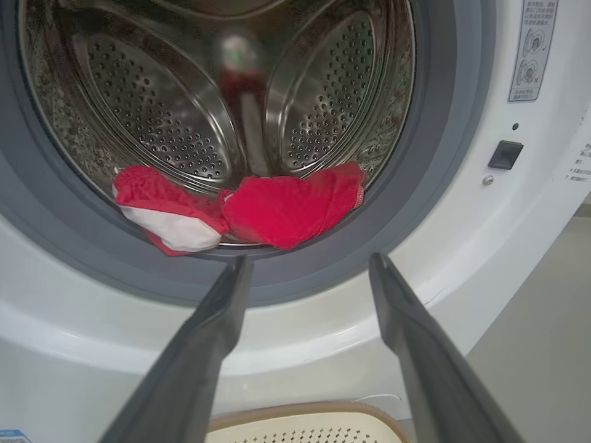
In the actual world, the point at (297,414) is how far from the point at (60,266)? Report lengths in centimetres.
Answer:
About 30.7 centimetres.
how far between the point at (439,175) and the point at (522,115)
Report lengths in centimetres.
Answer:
I'd say 6.9 centimetres.
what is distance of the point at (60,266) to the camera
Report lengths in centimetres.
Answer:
23.6 centimetres from the camera.
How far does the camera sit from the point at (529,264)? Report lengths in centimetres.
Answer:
25.9 centimetres from the camera.
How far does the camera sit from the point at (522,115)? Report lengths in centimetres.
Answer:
Roughly 20.7 centimetres from the viewpoint.
